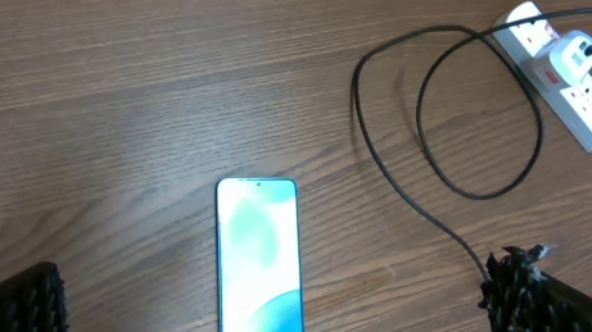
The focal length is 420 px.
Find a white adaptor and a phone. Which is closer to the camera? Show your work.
White adaptor: pixel (548, 55), depth ≈ 46.4 cm
Phone: pixel (257, 201), depth ≈ 38.0 cm
Comparison: 38.0 < 46.4
Closer: phone
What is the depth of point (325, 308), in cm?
39.0
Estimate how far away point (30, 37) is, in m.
0.36
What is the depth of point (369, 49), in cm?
45.5
